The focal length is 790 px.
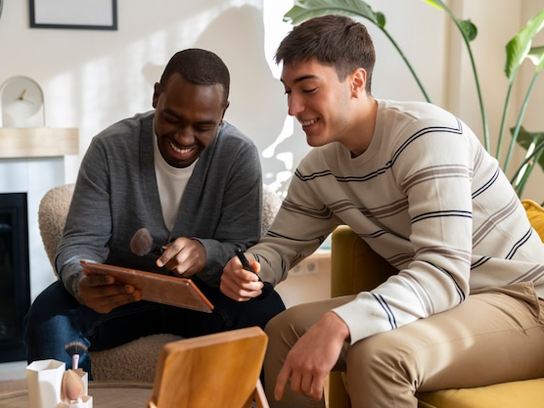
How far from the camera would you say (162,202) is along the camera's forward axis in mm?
2062

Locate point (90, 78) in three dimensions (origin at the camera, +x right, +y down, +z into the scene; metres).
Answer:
(-0.76, -0.52, 3.31)

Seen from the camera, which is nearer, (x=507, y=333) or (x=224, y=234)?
(x=507, y=333)

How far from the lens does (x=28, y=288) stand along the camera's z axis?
10.4 ft

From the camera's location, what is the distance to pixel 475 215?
1.74 m

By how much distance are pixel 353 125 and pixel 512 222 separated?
41cm

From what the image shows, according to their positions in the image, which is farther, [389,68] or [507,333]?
[389,68]

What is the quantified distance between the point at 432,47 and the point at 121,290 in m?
2.47

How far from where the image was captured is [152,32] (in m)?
3.35

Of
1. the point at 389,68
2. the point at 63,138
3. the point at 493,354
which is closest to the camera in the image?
the point at 493,354

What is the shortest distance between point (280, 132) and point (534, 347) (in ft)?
6.84

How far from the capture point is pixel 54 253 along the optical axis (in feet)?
7.41

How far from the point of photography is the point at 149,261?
2.06m

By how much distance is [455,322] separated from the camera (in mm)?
1590

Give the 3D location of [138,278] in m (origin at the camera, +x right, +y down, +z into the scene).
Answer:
(-0.26, 0.14, 1.52)

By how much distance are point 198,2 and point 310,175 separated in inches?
67.3

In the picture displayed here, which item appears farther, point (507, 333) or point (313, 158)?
point (313, 158)

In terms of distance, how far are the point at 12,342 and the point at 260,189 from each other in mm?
1597

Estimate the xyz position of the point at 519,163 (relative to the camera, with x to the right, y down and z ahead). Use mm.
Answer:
(1178, -191, 3788)

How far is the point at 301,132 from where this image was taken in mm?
3628

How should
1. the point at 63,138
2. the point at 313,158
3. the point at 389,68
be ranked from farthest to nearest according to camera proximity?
1. the point at 389,68
2. the point at 63,138
3. the point at 313,158

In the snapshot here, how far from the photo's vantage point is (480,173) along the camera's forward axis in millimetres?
1755

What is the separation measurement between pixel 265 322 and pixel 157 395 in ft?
2.90
